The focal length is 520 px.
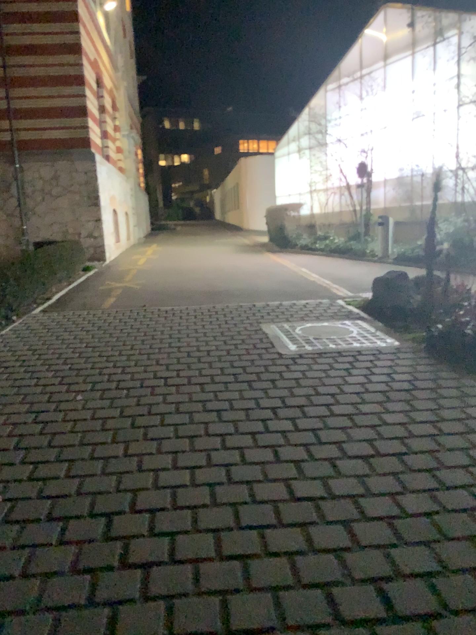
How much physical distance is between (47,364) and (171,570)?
3245 millimetres

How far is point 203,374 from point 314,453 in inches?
65.8

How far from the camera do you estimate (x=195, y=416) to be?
3.63m

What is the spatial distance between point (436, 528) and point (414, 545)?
0.19 metres

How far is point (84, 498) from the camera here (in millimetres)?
2633

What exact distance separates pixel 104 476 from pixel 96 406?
1067mm

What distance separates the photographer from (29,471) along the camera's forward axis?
2.93 metres

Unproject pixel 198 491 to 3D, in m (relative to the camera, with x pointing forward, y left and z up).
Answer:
(2.68, 0.20, -0.93)

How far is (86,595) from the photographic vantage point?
6.46ft

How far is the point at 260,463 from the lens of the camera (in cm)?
296

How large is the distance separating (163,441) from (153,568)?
118 cm

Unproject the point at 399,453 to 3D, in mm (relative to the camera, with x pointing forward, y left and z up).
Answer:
(3021, -943, -833)

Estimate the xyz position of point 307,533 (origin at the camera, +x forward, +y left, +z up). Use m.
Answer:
(2.32, -0.31, -0.99)

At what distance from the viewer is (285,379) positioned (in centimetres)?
435

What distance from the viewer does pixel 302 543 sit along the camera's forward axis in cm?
225

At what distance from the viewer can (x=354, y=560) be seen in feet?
6.99

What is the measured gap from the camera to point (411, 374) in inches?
173
